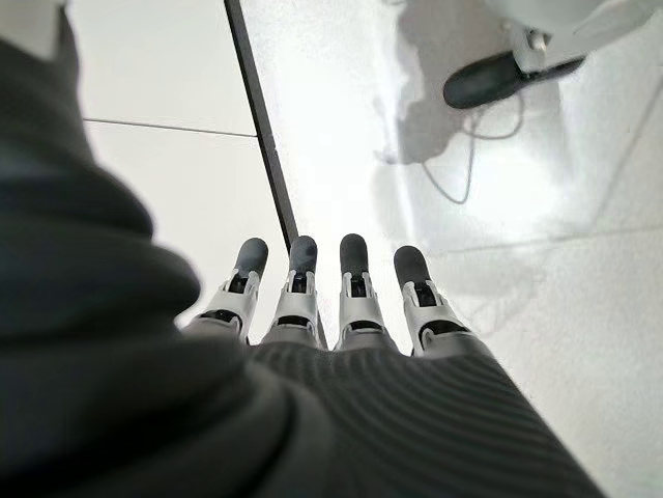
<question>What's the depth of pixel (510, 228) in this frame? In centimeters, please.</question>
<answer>Around 50.1 cm</answer>
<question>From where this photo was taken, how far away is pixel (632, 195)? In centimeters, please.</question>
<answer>Around 42.1 cm</answer>
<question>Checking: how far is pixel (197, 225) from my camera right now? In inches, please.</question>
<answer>Around 17.1 in</answer>
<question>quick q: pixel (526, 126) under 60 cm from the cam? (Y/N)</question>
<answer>Y</answer>
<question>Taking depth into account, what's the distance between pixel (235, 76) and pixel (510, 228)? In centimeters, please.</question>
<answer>Around 53.1 cm</answer>
